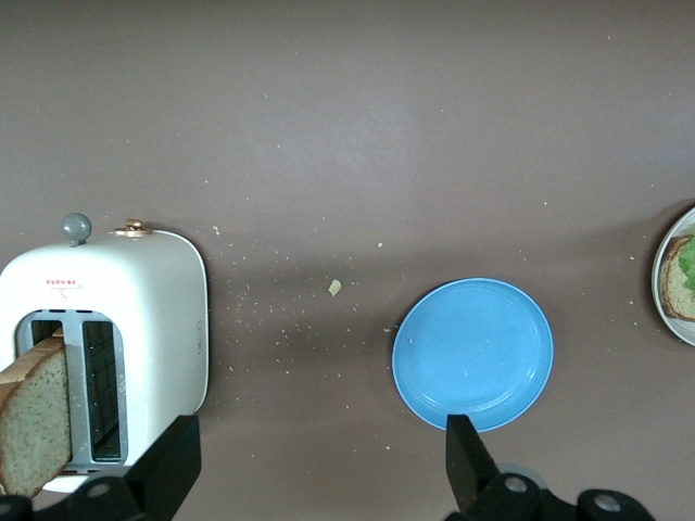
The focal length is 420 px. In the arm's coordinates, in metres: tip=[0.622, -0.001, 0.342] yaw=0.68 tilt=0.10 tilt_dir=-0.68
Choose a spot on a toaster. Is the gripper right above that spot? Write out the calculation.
Toaster: pixel (104, 347)
Where the gripper would land: (336, 264)
Offset right in the image: about -0.210 m
Offset up in the image: about -0.047 m
Image right, in the arm's axes = (cos(yaw), sin(yaw)) = (cos(0.68), sin(0.68)) = (0.778, 0.629)
Image up, in the arm's axes = (-sin(yaw), cos(yaw)) = (-0.629, 0.778)
Move = offset right * image right + offset up * image up = -0.210 * (0.778, 0.629) + (-0.047) * (-0.629, 0.778) = (-0.134, -0.169) m
New position = tip + move = (0.622, -0.001) + (-0.134, -0.169) = (0.488, -0.170) m
Length of the move = sqrt((-0.134)^2 + (-0.169)^2) = 0.216 m
Lined up (within 0.02 m)? 0.216 >= 0.02, so no
